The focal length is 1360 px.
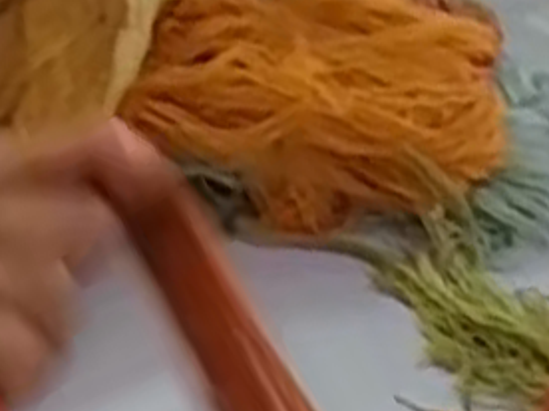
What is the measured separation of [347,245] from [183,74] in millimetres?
120

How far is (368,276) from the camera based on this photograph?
681 mm

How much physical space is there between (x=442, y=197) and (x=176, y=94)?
14.4cm

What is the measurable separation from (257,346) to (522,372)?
260mm

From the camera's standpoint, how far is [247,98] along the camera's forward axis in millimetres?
682

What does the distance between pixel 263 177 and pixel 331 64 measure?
6.8cm

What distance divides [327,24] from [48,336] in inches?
13.65

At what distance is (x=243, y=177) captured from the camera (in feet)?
2.319

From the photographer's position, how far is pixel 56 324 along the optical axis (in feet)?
1.341

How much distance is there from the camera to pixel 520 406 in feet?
1.954

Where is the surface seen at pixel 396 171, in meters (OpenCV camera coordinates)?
(0.063, -0.017, 0.695)

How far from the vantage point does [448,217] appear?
681 mm

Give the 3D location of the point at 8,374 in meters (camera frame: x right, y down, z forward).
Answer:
(-0.077, 0.049, 0.396)

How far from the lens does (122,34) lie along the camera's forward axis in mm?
696

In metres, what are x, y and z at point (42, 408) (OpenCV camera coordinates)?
(-0.100, 0.088, 0.589)

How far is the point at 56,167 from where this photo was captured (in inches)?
15.63

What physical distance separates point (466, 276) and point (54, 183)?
0.315 metres

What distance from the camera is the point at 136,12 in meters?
0.706
